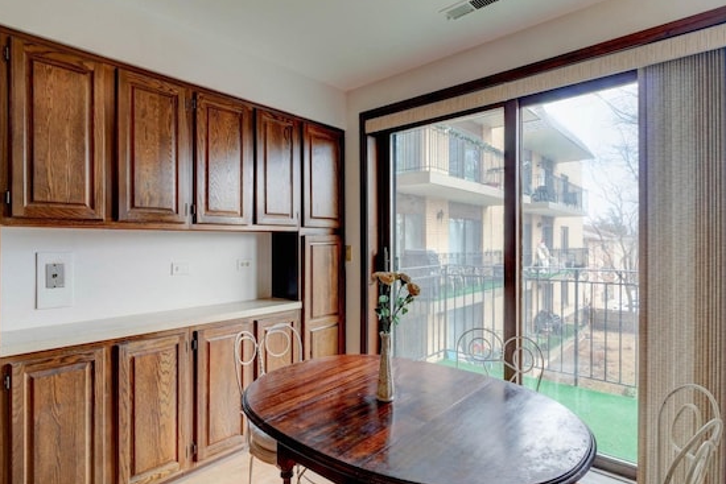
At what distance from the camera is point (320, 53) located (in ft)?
9.23

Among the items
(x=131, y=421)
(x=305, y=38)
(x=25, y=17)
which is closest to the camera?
(x=25, y=17)

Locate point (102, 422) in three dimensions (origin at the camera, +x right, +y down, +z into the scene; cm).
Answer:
(-132, 92, 205)

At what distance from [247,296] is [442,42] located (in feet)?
7.43

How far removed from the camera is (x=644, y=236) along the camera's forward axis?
6.96 ft

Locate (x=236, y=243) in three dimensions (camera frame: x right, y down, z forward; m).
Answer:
(-0.96, 0.01, 3.12)

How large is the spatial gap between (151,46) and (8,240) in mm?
1274

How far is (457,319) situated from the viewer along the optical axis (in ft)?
10.3

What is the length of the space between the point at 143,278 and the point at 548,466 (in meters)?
2.40

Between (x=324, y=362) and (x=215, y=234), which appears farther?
(x=215, y=234)

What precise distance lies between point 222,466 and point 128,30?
2.61 m

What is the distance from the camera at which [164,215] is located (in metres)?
2.35

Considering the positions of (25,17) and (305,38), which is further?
(305,38)

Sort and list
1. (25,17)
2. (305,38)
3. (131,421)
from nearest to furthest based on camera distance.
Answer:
(25,17), (131,421), (305,38)

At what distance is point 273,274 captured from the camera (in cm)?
334

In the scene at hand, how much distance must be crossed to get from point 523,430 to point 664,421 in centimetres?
120

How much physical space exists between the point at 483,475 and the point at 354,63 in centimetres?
269

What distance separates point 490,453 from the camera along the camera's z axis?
4.08 ft

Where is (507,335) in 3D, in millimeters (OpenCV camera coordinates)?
(895, 583, 2616)

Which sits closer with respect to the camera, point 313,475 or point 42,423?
point 42,423

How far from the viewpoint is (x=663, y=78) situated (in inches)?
81.8

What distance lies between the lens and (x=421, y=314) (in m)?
3.34

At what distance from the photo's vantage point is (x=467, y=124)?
2973mm
